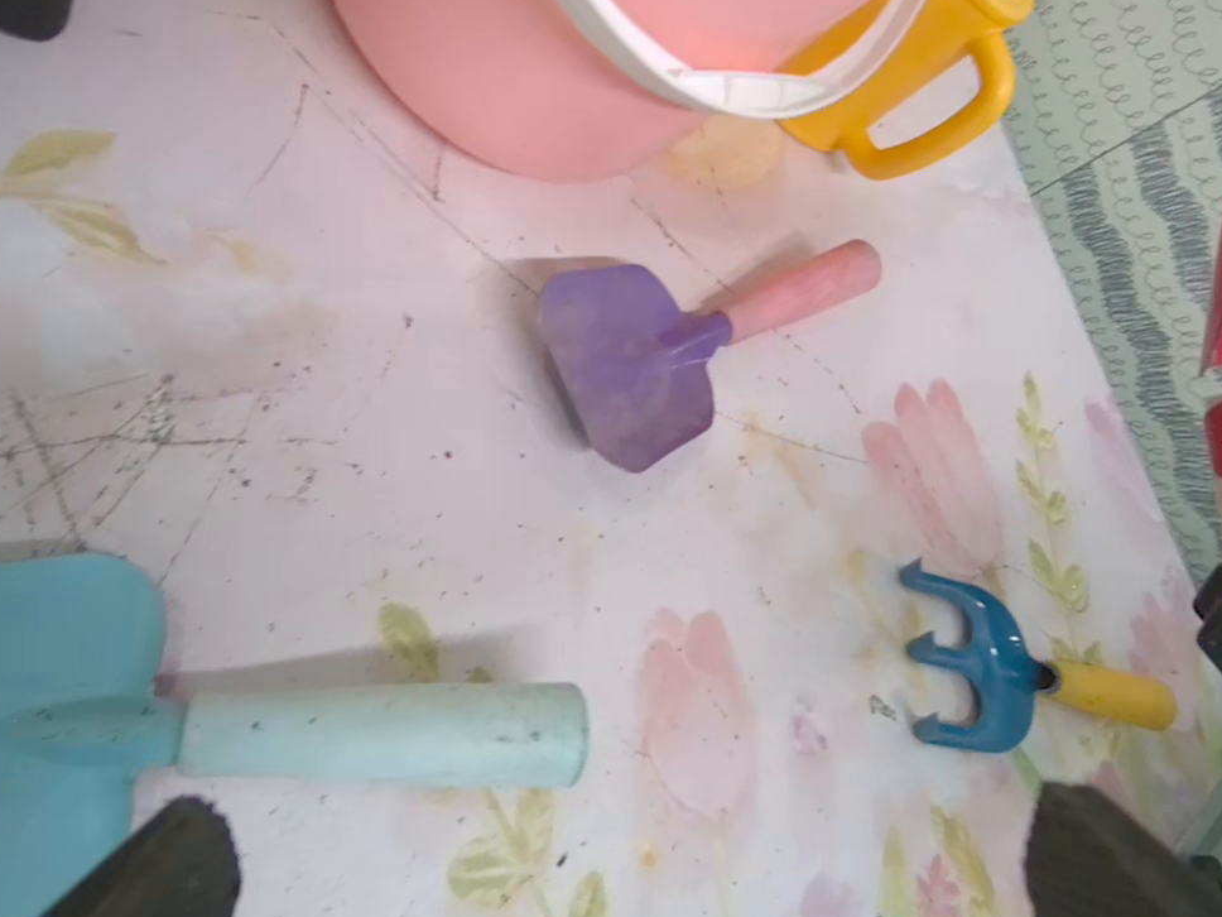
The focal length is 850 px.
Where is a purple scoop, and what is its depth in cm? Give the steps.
Pixel: (626, 350)
Opposite edges: (603, 267), (689, 440)
Size in pixels = √((689 - 603)² + (440 - 267)²) = 193 px
True size ≈ 7.1 cm
Depth = focal length · true size / size in pixels = 850 · 7.1 / 193 = 31.3 cm
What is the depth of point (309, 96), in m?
0.294
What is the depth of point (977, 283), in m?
0.542
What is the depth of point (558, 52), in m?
0.269
